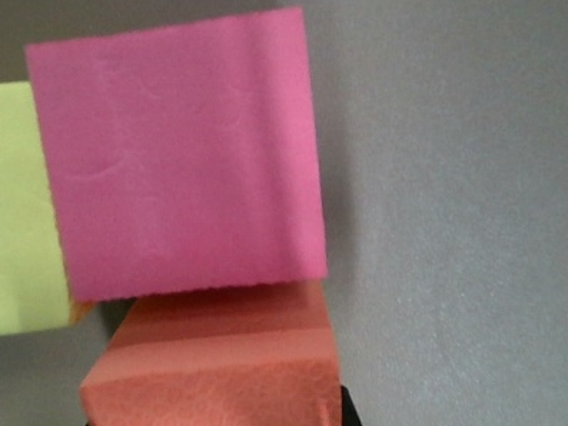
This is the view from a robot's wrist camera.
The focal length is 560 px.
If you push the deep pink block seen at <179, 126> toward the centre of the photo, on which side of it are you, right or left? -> left
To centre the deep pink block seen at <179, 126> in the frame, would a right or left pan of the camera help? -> left
